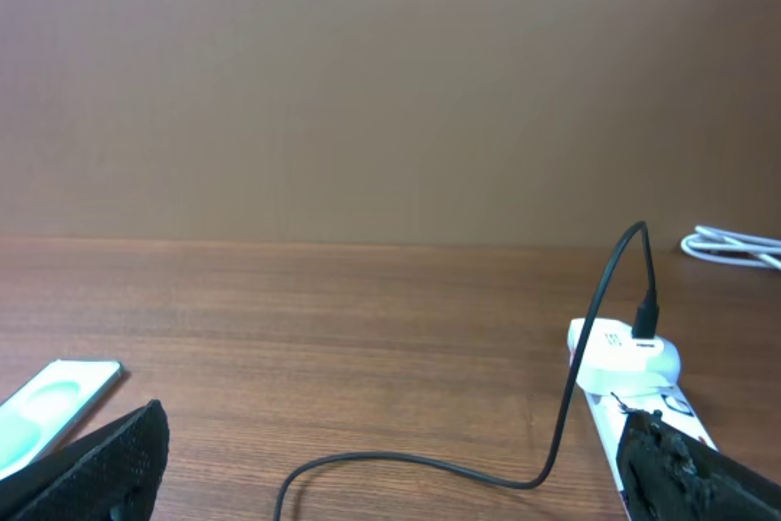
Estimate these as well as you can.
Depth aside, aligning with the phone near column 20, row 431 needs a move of 27.4 cm to the left and 18.4 cm down.
